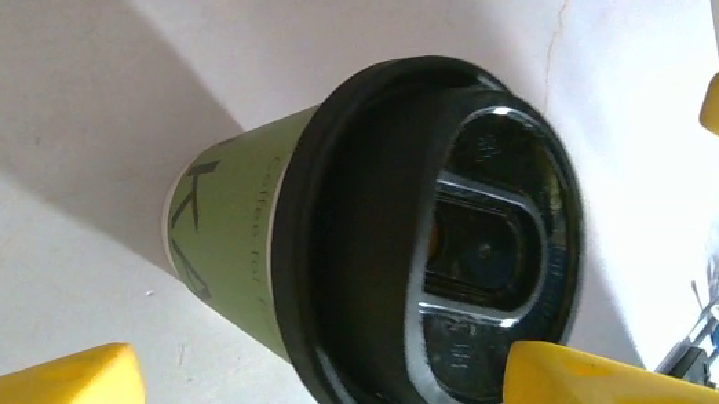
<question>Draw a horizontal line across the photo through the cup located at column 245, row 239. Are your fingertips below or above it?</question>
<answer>below</answer>
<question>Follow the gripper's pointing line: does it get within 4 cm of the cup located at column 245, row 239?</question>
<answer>yes</answer>
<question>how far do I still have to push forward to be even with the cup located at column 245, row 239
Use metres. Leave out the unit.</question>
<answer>0.038</answer>
